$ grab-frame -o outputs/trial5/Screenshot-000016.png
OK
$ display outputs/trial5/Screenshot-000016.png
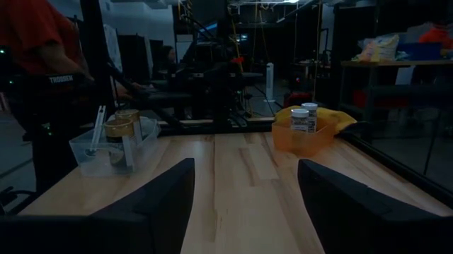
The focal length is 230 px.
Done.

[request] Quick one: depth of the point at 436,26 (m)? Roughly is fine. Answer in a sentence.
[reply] From the lens, the point at 436,26 is about 2.92 metres away.
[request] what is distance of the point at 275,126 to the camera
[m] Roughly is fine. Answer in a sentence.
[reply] From where the picture was taken, the point at 275,126 is about 0.63 metres away.
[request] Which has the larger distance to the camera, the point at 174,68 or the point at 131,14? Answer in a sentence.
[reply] Of the point at 174,68 and the point at 131,14, the one farther from the camera is the point at 131,14.
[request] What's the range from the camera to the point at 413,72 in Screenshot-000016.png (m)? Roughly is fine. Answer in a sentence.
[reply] The point at 413,72 in Screenshot-000016.png is at a depth of 2.88 metres.
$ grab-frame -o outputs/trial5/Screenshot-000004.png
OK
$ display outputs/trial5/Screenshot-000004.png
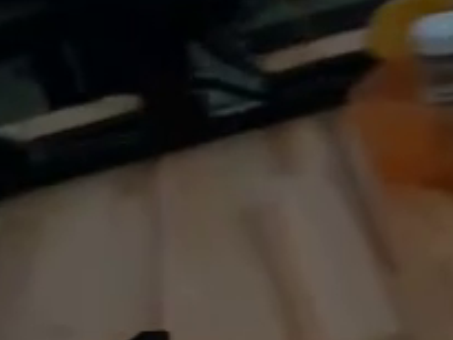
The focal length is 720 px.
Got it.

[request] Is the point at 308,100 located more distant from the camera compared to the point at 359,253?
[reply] yes
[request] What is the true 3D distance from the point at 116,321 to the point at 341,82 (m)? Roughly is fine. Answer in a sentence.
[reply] In the real scene, the point at 116,321 and the point at 341,82 are separated by 0.32 metres, point to point.
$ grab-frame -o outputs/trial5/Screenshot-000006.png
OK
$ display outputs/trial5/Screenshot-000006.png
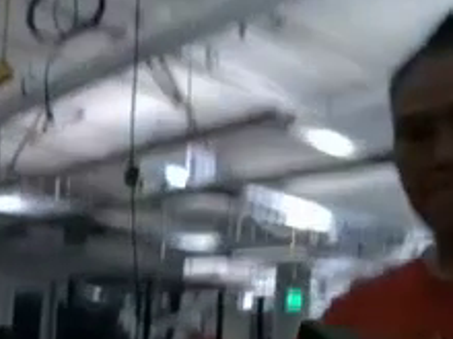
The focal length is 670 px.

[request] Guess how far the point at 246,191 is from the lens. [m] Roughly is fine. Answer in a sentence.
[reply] The camera is separated from the point at 246,191 by 5.38 metres.
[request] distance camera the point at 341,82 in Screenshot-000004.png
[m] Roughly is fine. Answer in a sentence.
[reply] The camera is separated from the point at 341,82 in Screenshot-000004.png by 0.66 metres.
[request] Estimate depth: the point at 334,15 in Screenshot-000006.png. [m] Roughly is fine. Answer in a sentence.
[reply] The camera sees the point at 334,15 in Screenshot-000006.png at a depth of 3.62 metres.
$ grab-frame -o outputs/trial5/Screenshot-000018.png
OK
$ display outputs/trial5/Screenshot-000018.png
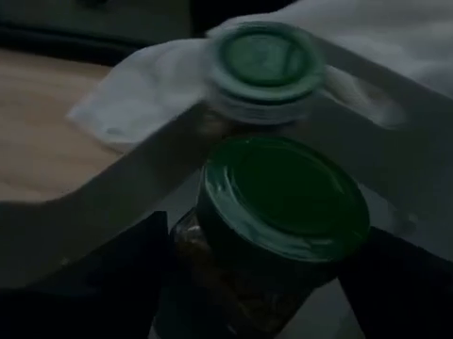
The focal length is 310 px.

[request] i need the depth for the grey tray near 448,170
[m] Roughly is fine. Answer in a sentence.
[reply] Relative to the camera, the grey tray near 448,170 sits at a depth of 0.15 metres.
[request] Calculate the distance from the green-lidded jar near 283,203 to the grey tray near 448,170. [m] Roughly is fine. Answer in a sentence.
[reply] From the green-lidded jar near 283,203 to the grey tray near 448,170 it is 0.12 metres.
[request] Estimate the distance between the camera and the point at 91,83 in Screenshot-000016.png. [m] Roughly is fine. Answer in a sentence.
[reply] The distance between the lens and the point at 91,83 in Screenshot-000016.png is 0.73 metres.
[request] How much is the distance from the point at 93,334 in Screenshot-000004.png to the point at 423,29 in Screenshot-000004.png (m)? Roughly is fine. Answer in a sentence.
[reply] The point at 93,334 in Screenshot-000004.png and the point at 423,29 in Screenshot-000004.png sit about 0.28 metres from each other.
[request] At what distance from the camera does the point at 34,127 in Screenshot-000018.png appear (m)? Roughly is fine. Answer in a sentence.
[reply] The depth of the point at 34,127 in Screenshot-000018.png is 0.24 metres.
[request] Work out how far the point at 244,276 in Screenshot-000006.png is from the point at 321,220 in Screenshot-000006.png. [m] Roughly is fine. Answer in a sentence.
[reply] The straight-line distance between the point at 244,276 in Screenshot-000006.png and the point at 321,220 in Screenshot-000006.png is 0.76 metres.
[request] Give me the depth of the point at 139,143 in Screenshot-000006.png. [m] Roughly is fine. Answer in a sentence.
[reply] The point at 139,143 in Screenshot-000006.png appears at a camera distance of 4.97 metres.
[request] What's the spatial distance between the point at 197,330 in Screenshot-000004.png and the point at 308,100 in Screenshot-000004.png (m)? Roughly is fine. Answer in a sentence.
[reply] Between the point at 197,330 in Screenshot-000004.png and the point at 308,100 in Screenshot-000004.png, the distance is 0.30 metres.
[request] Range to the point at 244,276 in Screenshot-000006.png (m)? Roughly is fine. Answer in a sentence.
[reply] The camera is separated from the point at 244,276 in Screenshot-000006.png by 5.25 metres.
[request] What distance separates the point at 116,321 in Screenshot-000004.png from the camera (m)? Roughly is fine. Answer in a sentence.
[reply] The point at 116,321 in Screenshot-000004.png lies at roughly 0.46 metres from the camera.
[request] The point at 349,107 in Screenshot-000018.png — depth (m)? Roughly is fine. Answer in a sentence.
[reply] The range from the camera to the point at 349,107 in Screenshot-000018.png is 0.18 metres.
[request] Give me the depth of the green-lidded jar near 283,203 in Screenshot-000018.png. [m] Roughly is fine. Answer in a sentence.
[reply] Seen from the camera, the green-lidded jar near 283,203 in Screenshot-000018.png lies at a depth of 0.08 metres.
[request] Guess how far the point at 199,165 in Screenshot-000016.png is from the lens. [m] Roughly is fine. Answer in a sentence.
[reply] From the lens, the point at 199,165 in Screenshot-000016.png is about 0.55 metres away.
